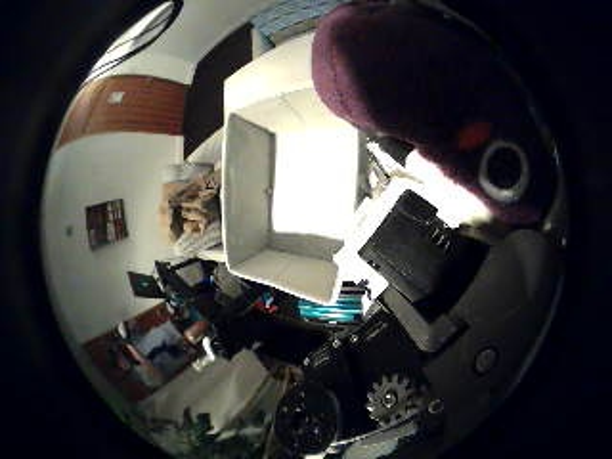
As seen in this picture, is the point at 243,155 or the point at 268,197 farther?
the point at 268,197

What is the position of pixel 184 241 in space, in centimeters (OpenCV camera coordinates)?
(-78.0, 10.3, 77.9)

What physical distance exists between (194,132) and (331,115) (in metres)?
2.576

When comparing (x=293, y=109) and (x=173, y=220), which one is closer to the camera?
(x=293, y=109)

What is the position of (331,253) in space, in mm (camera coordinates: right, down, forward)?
(70, 67, 351)

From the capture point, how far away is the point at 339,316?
0.437 m

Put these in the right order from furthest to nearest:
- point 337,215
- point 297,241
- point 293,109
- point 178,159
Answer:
point 178,159 → point 297,241 → point 337,215 → point 293,109

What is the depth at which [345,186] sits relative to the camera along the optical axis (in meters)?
0.308

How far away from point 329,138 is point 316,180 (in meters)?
0.104

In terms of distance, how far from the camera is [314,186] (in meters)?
0.335

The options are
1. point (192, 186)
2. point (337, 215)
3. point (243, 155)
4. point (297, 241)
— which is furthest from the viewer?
point (192, 186)

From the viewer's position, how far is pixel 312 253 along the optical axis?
1.212ft

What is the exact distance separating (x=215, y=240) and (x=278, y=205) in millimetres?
832

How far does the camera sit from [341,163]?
11.81 inches

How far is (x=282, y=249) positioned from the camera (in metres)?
0.401

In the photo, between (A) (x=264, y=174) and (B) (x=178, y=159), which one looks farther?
(B) (x=178, y=159)

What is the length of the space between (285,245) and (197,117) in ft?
8.640

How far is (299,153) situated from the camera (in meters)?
0.332

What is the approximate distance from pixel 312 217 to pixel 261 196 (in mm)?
140

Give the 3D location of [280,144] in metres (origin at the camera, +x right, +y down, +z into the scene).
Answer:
(-0.061, -0.215, 0.345)

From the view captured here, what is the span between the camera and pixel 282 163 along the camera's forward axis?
354 millimetres

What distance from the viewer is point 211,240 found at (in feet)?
3.068

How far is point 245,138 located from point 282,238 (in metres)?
0.263
